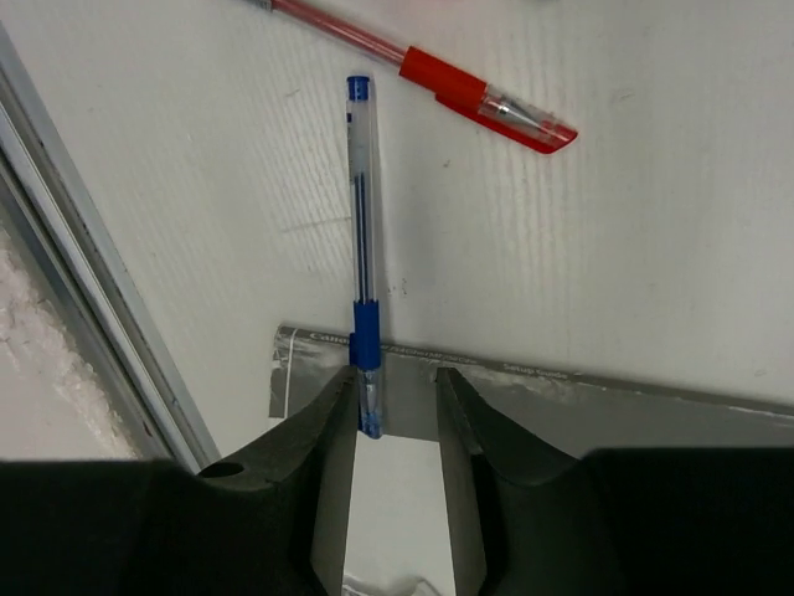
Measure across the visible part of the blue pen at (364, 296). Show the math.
Real size: about 15.1 cm
Opposite edges: (360, 76), (367, 435)
Apparent size = sqrt((367 - 360)^2 + (435 - 76)^2) = 359 px
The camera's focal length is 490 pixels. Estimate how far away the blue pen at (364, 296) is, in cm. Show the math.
Depth = focal length * real size / apparent size = 490 * 15.1 / 359 = 20.6 cm
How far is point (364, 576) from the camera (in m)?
0.261
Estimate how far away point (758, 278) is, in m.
0.201
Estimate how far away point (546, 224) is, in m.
0.194
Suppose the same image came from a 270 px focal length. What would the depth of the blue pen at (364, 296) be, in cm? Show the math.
Depth = focal length * real size / apparent size = 270 * 15.1 / 359 = 11.4 cm
